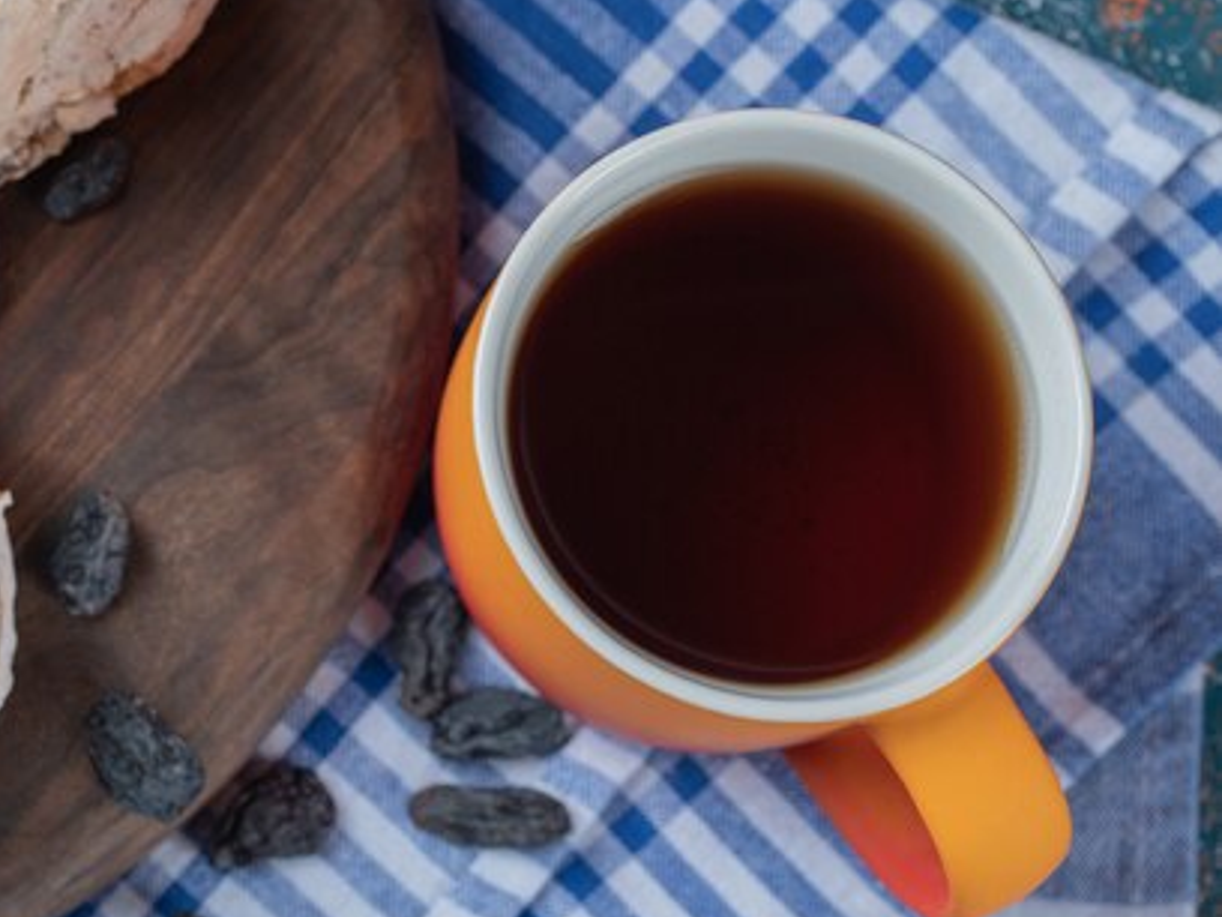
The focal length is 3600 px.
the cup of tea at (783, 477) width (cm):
9.2
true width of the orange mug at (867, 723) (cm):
8.4
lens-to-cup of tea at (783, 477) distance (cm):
50.8
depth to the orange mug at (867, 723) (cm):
49.0
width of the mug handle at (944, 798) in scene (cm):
3.3
